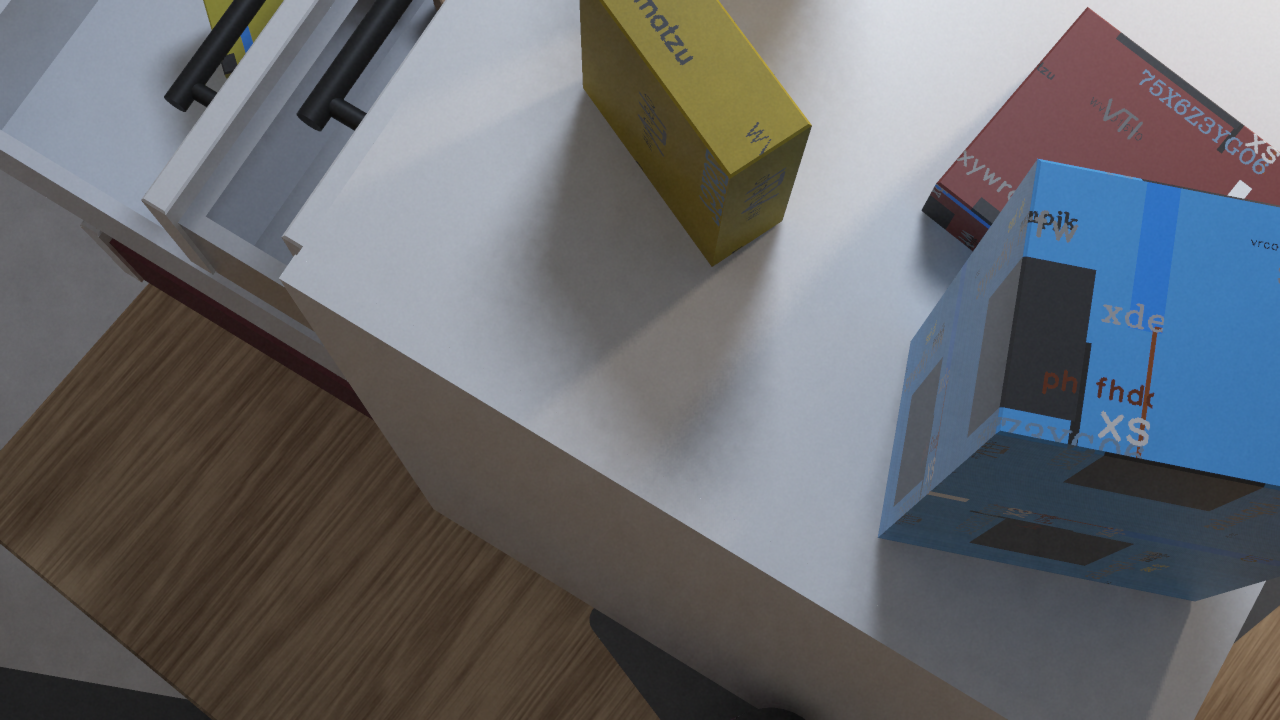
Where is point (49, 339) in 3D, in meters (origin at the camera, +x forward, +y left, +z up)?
(2.035, 0.701, 0.024)

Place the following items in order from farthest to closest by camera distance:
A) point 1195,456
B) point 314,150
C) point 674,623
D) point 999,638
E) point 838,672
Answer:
point 674,623 → point 314,150 → point 838,672 → point 999,638 → point 1195,456

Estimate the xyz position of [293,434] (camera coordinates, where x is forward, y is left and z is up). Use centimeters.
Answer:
(105.3, 21.3, -4.6)

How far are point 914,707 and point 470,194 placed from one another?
24.6cm

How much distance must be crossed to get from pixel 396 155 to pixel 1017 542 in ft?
0.774

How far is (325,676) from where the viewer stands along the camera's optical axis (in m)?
1.019

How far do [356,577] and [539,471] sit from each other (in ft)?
1.453

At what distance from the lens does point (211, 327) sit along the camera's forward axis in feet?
3.505

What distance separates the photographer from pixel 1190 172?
54.1cm

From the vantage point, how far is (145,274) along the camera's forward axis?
0.933 m

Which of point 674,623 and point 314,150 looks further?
point 674,623

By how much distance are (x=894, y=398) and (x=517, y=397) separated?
0.121 m

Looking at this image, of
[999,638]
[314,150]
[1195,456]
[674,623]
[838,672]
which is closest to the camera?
[1195,456]

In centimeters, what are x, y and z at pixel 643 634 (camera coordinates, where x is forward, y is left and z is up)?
(100.2, -0.2, -16.0)

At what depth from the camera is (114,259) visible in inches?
36.72

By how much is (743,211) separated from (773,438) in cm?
7.6

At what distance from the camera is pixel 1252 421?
0.376 metres

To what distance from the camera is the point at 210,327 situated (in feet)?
3.505

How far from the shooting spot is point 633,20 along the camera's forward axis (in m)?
0.487

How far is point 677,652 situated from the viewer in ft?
3.221

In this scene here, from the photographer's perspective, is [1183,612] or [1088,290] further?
[1183,612]

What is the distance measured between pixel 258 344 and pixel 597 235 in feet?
1.361
